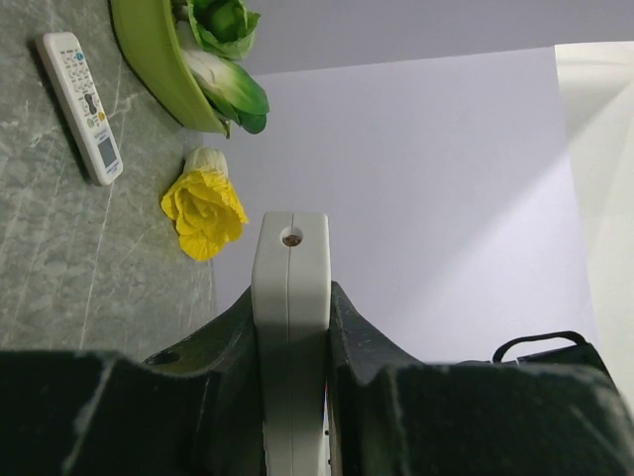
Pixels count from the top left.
Checking: how far is the surface at [37, 201] from my camera right now? Answer in millimetres. Answer in JSON.
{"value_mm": 299}
dist the surface at [17, 186] to the surface at [99, 72]? Answer in millimetres. Answer in JSON.
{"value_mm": 204}
What's the distance from my viewpoint to the surface at [336, 301]? Answer in millimetres. Answer in JSON.
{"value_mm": 116}
Roughly how much farther back than the surface at [83, 220] is the surface at [207, 23]? Answer in millimetres. Answer in JSON.
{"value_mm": 122}
At what distance from the camera does the surface at [99, 72] appear? Answer in millimetres. Answer in JSON.
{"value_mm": 422}
how far away is the surface at [17, 186] from the camera in this shot
Answer in millimetres. Answer in JSON.
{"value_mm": 281}
